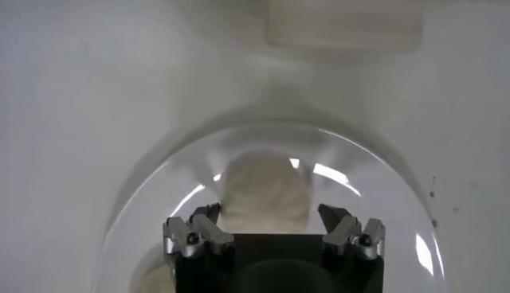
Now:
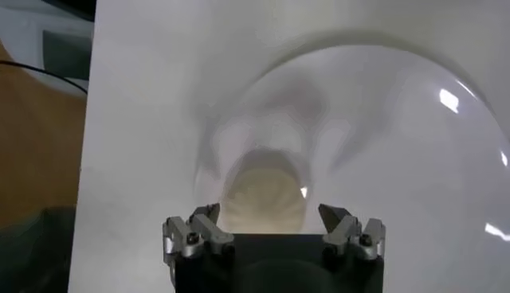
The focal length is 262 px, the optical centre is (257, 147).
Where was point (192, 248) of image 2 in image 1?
on the gripper
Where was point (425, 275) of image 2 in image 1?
out of view
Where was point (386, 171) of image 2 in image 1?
hidden
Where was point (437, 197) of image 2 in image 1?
hidden
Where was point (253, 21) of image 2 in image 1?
[150, 101]
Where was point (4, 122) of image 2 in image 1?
out of view
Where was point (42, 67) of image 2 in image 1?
out of view
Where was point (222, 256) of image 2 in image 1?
on the gripper
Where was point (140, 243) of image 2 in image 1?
out of view
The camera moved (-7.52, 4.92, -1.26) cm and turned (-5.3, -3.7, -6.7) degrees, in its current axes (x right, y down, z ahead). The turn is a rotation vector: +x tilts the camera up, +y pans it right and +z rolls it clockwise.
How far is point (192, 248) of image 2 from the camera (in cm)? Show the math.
Match in image 1: it moves with the camera, so can't triangulate
Estimated depth: about 14.2 cm
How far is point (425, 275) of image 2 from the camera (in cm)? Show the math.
Match in image 1: out of view, so can't triangulate
Estimated depth: about 27.6 cm
